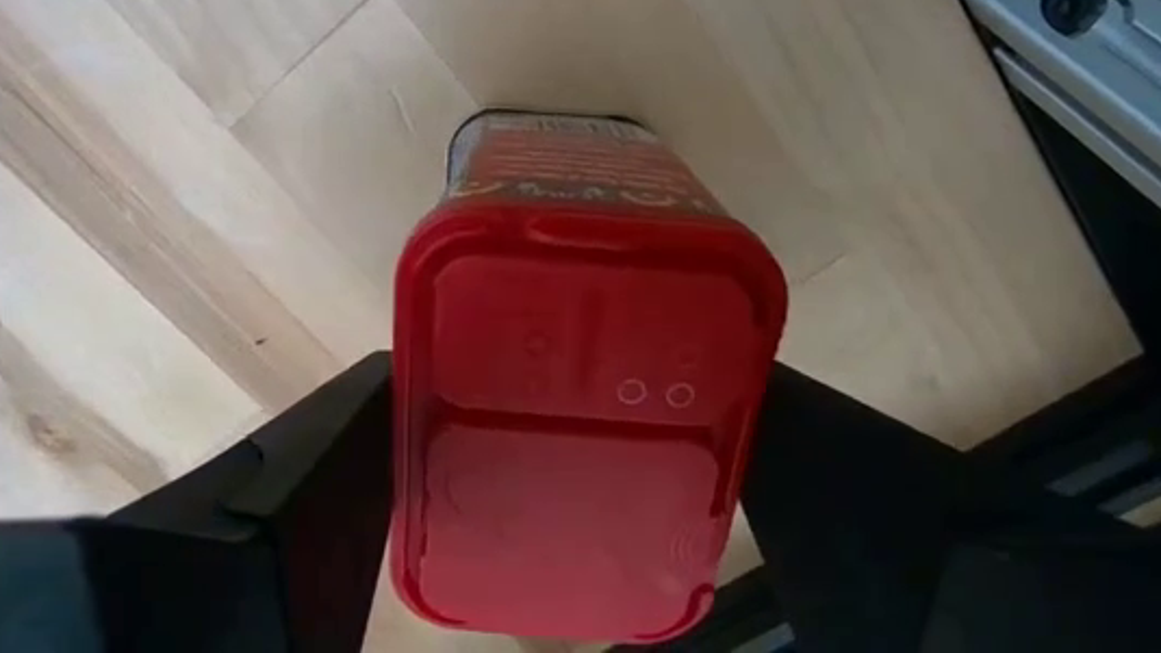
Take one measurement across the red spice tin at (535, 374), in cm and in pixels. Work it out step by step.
Physical size ≈ 4.5 cm
Endpoints: (395, 365), (763, 389)
Size in pixels = √((763 − 395)² + (389 − 365)²) = 369 px
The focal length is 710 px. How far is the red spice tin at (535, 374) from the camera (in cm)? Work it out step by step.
Depth = focal length × physical size / size in pixels = 710 × 4.5 / 369 = 8.7 cm
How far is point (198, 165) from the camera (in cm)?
15.9
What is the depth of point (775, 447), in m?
0.09
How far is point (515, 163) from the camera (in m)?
0.10
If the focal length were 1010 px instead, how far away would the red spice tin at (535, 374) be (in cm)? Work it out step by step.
Depth = focal length × physical size / size in pixels = 1010 × 4.5 / 369 = 12.3 cm
